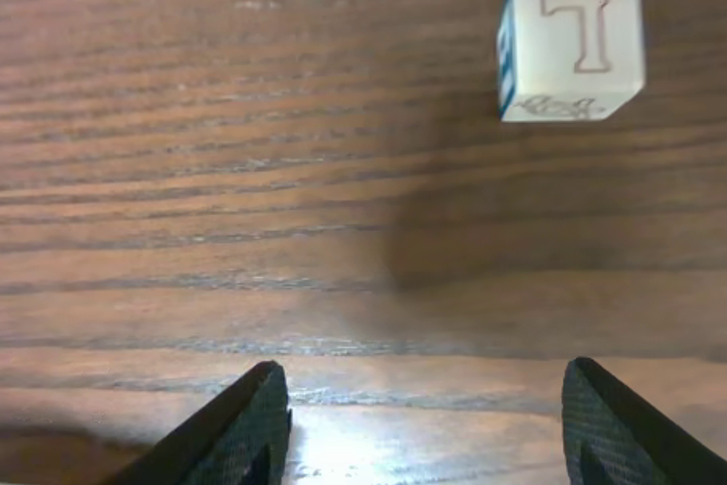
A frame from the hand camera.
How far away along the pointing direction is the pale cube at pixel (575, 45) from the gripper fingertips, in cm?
Something like 5.5 cm.
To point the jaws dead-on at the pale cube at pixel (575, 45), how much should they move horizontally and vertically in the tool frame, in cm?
Move the gripper 3.7 cm to the right and 5.6 cm up.
